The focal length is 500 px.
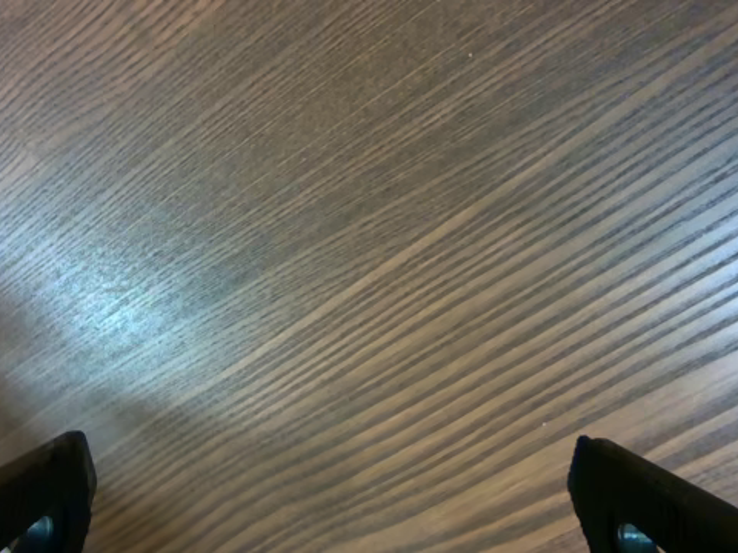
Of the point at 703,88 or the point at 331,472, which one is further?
the point at 331,472

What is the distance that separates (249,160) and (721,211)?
0.600 feet

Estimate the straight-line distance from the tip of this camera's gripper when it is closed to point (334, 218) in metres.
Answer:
0.126

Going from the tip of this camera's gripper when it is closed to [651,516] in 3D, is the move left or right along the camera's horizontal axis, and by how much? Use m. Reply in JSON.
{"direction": "right", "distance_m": 0.046}

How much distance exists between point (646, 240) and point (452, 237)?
0.074m

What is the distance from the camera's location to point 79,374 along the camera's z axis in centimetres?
23.4

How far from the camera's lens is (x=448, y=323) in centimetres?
21.2

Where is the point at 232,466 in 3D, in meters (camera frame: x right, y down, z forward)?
(-0.066, 0.092, 0.237)

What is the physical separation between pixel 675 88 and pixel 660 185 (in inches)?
1.36

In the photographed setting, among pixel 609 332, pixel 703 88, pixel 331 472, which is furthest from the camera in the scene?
pixel 331 472

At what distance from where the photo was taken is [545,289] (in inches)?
8.06

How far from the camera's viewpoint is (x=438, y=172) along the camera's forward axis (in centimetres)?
19.8

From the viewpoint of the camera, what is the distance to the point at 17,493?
2.74 inches

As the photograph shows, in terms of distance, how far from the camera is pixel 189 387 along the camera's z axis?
230mm

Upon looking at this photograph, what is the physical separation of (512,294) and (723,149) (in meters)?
0.091

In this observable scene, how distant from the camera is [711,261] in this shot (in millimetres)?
196

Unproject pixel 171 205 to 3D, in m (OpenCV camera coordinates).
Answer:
(-0.085, -0.031, 0.211)

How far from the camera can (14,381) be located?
0.239 m

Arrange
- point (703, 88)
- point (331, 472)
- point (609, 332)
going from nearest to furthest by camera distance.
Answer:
point (703, 88) → point (609, 332) → point (331, 472)

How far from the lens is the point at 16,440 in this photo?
247 mm

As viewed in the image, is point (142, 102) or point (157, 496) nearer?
point (142, 102)

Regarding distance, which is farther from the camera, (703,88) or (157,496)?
(157,496)

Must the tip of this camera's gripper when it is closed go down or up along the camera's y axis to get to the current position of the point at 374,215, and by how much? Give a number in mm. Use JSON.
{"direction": "up", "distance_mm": 59}

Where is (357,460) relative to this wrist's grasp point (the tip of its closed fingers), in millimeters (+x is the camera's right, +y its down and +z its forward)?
(-1, 50, 135)

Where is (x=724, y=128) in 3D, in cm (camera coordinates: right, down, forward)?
(12.8, -5.4, 18.5)

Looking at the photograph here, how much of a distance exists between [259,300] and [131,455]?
108mm

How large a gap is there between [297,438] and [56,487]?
0.158 m
